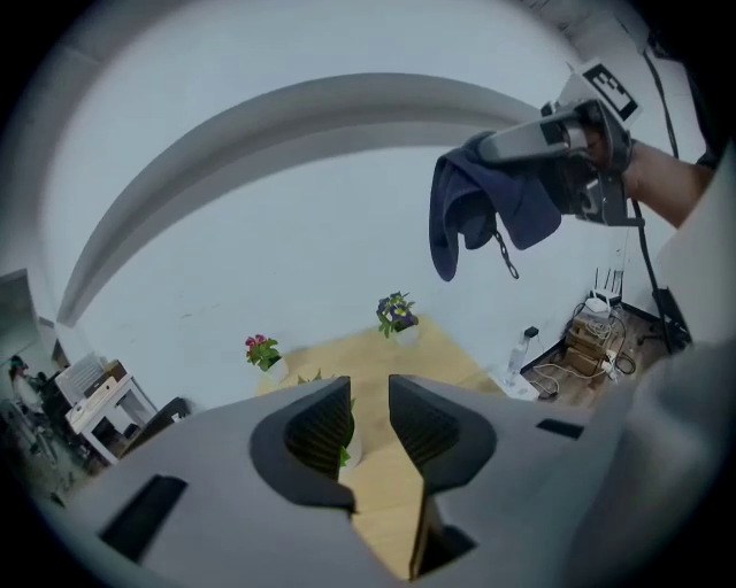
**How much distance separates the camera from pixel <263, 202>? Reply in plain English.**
Approximately 44.6 cm.

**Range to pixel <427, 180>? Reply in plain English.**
About 49.2 cm from the camera.

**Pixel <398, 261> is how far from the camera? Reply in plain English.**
Close to 56.3 cm.

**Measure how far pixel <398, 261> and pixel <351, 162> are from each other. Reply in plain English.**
Roughly 34.5 cm in a straight line.

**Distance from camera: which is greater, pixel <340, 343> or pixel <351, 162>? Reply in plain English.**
Looks like pixel <340, 343>.

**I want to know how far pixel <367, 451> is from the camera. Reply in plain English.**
The camera is 24.9 cm from pixel <367, 451>.

